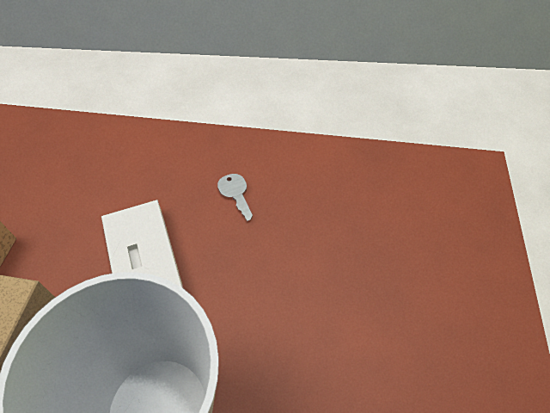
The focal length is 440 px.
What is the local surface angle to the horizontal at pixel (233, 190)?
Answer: Approximately 0 degrees.
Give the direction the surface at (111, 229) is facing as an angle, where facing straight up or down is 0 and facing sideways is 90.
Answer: Approximately 0 degrees.
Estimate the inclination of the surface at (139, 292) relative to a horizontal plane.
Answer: Approximately 82 degrees.
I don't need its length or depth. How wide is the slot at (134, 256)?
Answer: Approximately 0.7 centimetres.
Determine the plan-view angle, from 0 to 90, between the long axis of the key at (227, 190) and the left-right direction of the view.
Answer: Approximately 66 degrees.
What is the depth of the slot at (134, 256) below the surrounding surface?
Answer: Approximately 0.6 centimetres.
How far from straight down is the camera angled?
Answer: Approximately 34 degrees.
